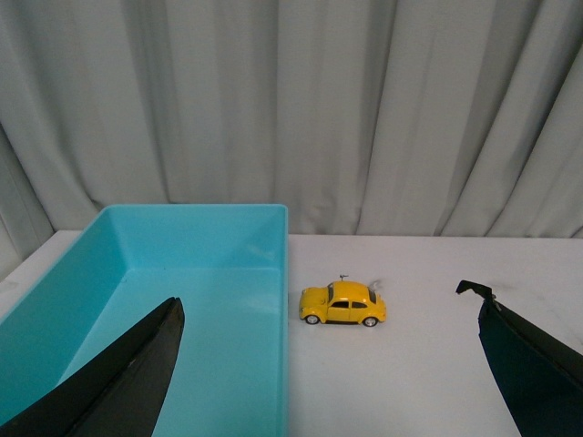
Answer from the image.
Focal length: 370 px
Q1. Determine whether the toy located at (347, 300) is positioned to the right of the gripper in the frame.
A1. yes

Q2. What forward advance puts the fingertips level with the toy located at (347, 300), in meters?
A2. 0.243 meters

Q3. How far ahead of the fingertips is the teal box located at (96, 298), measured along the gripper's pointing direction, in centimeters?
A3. 26.1 centimeters

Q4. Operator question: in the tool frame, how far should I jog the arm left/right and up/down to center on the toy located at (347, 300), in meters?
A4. right: 0.057 meters; down: 0.219 meters

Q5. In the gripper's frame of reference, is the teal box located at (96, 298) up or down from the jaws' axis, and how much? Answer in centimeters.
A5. down: 23.1 centimeters

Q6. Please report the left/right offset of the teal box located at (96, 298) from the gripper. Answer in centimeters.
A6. left: 24.8 centimeters

